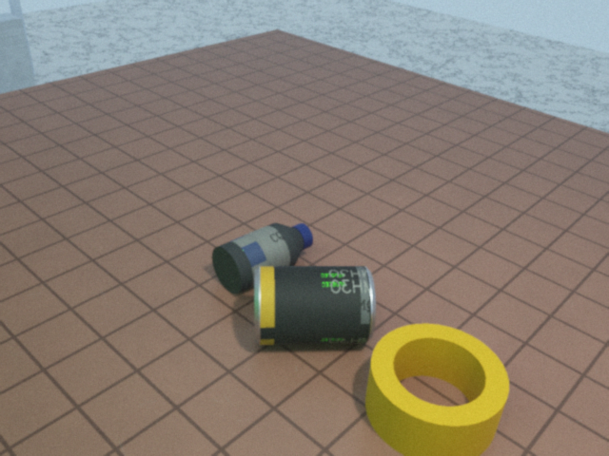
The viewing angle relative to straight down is 57 deg.
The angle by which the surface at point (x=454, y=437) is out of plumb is 0 deg.
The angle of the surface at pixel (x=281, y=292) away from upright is 59 deg.
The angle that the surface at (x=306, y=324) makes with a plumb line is 12 deg.
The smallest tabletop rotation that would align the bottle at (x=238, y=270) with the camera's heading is 47 deg.
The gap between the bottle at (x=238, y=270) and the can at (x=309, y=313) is 1.9 centimeters.
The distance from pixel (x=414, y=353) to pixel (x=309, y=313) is 10.0 centimeters.
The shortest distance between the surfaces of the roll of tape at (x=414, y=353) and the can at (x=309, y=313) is 1.9 centimeters.
